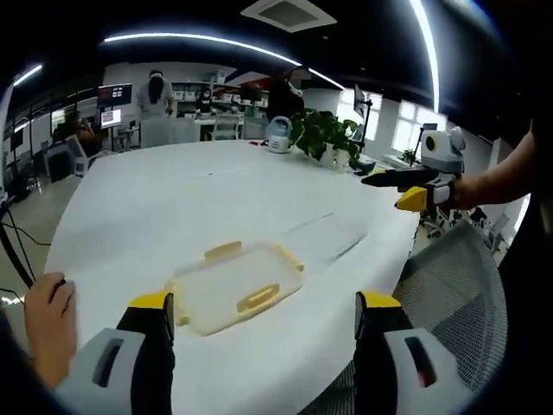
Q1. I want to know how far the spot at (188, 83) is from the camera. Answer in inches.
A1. Around 155.0in.

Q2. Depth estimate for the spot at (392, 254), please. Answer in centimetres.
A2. Around 34.3cm.

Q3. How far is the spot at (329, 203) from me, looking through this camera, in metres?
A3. Around 0.523m.

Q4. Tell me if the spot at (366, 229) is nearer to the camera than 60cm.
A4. Yep.

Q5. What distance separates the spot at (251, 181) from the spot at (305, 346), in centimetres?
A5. Around 49.7cm.

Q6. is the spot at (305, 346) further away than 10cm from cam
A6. Yep.

